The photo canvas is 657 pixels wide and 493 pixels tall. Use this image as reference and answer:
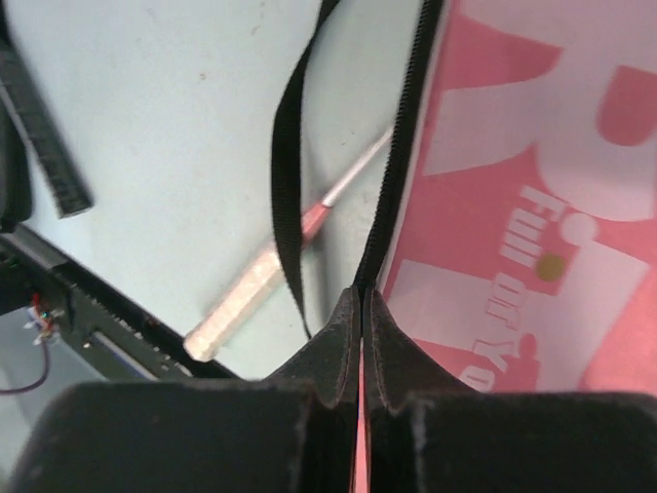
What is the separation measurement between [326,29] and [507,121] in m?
0.112

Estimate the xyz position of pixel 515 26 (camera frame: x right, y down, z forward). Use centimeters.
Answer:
(7.8, -9.2, 17.7)

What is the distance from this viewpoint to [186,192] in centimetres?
36.1

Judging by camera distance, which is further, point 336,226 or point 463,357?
point 336,226

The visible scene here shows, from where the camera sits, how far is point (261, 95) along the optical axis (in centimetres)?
28.1

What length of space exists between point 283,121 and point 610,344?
212 millimetres

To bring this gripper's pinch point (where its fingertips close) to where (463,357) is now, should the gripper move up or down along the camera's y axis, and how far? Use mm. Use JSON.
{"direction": "down", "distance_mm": 41}

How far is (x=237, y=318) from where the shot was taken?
14.65 inches

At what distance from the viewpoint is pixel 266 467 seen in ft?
0.100

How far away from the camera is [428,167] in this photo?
0.215m

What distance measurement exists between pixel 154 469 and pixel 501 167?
19.4 centimetres

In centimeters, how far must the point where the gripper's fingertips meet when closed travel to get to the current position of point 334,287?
14.9

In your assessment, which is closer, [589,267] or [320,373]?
[320,373]

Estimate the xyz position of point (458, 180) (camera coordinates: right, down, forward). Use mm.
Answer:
(62, -32, 208)

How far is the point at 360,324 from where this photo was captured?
0.108 meters

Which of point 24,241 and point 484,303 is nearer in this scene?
point 484,303

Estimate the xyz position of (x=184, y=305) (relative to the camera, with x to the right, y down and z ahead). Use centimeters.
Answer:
(-13.2, 5.5, 42.2)

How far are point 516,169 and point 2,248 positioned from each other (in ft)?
2.196

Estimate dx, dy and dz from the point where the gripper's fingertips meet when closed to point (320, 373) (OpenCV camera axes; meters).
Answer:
(-0.013, 0.006, -0.069)

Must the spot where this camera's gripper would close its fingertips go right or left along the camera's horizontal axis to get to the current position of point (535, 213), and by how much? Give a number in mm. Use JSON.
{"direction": "right", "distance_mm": 81}

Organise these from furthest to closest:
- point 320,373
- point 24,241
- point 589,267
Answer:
point 24,241 > point 589,267 > point 320,373

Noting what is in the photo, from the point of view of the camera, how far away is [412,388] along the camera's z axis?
72mm

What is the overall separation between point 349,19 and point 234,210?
0.523 feet

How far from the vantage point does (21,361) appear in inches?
30.58

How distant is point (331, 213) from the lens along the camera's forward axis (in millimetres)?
278

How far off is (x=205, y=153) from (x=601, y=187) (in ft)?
0.851

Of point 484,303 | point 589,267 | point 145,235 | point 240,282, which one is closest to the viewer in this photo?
point 589,267
